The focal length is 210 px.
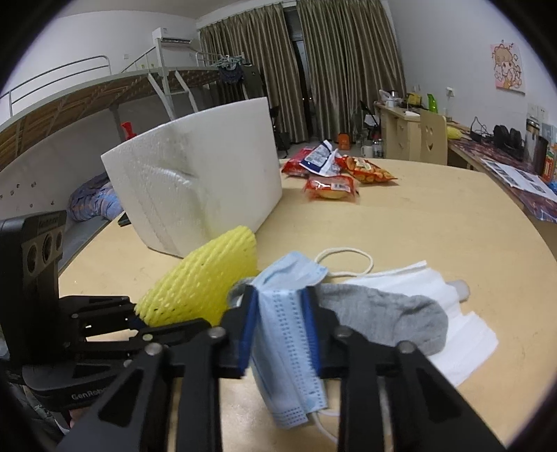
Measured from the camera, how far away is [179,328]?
0.392 feet

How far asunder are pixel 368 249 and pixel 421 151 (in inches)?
39.97

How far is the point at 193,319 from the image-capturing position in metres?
0.13

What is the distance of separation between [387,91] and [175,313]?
3.44 m

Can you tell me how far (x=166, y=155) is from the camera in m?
0.15

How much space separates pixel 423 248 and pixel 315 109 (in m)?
3.52

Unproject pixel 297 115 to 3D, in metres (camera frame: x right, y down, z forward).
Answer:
(0.306, -2.026, 3.158)

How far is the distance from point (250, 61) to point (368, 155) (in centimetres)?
254.3

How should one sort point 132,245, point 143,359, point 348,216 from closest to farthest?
1. point 143,359
2. point 348,216
3. point 132,245

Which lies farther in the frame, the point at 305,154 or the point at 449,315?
the point at 305,154

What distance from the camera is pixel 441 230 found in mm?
215

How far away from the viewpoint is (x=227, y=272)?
0.493 ft

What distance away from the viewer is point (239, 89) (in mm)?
3053

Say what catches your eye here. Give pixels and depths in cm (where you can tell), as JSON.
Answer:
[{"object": "blue face mask", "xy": [285, 333], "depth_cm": 9.9}, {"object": "grey sock", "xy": [390, 313], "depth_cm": 12.6}, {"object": "side desk", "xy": [484, 152]}]

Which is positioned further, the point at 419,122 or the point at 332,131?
the point at 332,131

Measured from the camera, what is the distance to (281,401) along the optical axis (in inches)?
3.49

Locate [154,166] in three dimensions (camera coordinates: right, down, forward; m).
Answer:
(-0.113, -0.064, 0.164)

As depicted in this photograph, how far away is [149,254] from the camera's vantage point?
0.28m
